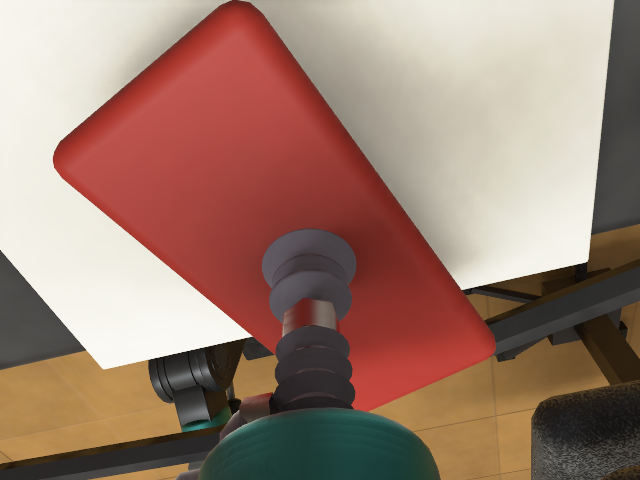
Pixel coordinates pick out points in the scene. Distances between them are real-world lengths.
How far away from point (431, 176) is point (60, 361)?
141.9cm

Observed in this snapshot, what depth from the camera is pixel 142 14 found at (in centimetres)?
13.2

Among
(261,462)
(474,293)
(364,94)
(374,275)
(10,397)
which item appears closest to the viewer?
(261,462)

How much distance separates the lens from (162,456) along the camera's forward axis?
252mm

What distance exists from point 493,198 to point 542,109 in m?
0.035

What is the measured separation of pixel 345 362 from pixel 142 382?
4.737 ft

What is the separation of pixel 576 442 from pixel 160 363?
617mm

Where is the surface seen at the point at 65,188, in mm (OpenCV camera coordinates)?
(-88, -18, 163)

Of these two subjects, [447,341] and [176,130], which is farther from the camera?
[447,341]

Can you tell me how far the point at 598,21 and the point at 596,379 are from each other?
5.352 ft

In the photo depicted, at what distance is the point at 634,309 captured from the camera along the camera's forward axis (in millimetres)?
1299

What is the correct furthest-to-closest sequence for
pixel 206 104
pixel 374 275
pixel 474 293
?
1. pixel 474 293
2. pixel 374 275
3. pixel 206 104

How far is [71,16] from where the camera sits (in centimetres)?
13.2

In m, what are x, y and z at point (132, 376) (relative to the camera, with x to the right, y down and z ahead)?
(-0.540, 0.393, 1.365)

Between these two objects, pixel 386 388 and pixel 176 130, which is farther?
pixel 386 388

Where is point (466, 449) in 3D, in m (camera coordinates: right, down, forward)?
(0.522, 0.747, 1.691)

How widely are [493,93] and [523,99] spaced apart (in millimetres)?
10

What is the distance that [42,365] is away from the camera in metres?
1.319

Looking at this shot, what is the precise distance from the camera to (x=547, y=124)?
158 mm

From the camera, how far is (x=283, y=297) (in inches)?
4.38

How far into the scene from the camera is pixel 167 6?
131mm

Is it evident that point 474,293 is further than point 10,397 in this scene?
No

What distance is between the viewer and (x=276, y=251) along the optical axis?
0.119 m
